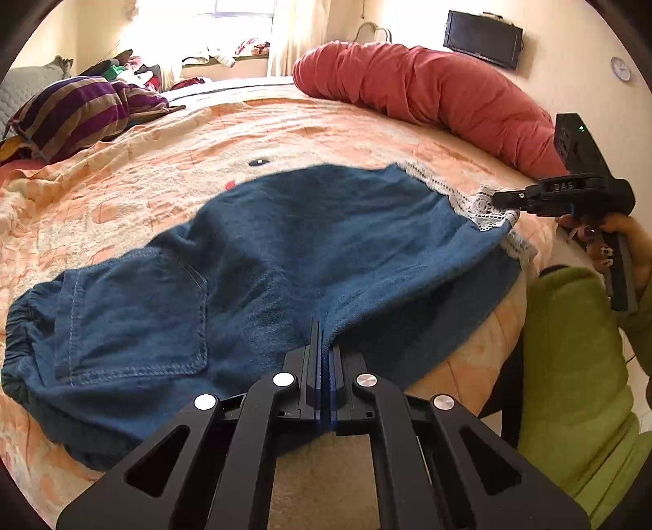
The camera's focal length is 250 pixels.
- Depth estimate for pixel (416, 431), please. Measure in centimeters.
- ~6.3 cm
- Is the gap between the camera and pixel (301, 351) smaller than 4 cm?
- No
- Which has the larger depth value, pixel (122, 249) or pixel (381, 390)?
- Pixel (122, 249)
